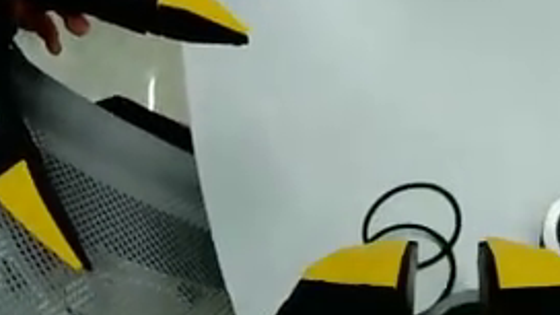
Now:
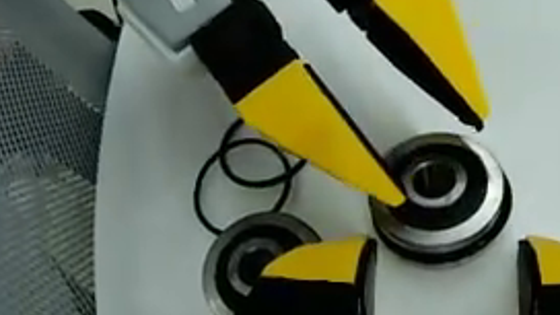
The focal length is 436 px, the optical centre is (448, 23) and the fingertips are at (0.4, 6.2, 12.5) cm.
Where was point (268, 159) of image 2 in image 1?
[420, 238]
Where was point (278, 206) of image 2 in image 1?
[451, 280]
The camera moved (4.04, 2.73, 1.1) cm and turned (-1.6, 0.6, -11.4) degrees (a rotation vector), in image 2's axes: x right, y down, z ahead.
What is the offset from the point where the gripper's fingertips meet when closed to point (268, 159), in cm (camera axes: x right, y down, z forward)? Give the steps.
Match in image 1: (420, 238)
Lens distortion: too large to triangulate
Depth by eye: about 15.8 cm
Right of the camera: about -7.2 cm
Down from the camera: about 5.4 cm
From the fingertips = (right, down, depth) - fingertips = (-7.2, 5.4, 15.8) - (0.4, 6.2, 12.5) = (-7.6, -0.8, 3.3) cm
Between the fingers? no
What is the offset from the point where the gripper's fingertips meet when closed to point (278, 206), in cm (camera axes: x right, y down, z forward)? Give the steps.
Match in image 1: (451, 280)
Lens distortion: too large to triangulate
Depth by eye: about 13.8 cm
Right of the camera: about -6.0 cm
Down from the camera: about 6.6 cm
From the fingertips = (right, down, depth) - fingertips = (-6.0, 6.6, 13.8) - (0.4, 6.2, 12.5) = (-6.4, 0.4, 1.3) cm
Between the fingers? no
